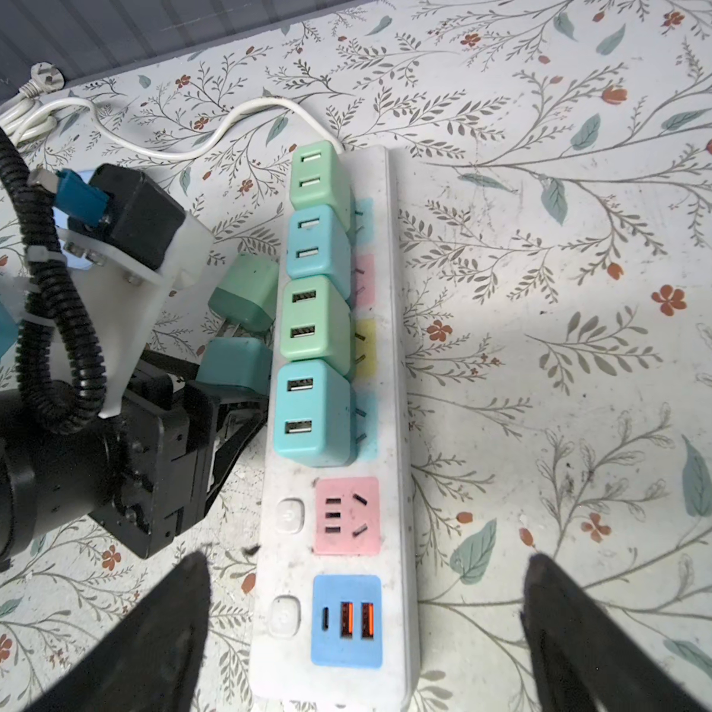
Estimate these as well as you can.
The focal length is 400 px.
Trimming the picture strip by strip from its top, does the free pink socket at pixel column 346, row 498 survive longer than the white power strip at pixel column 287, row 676? no
If you swept your eyes down from the top edge of the picture, which of the plug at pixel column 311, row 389 or the free pink socket would you come to first? the plug
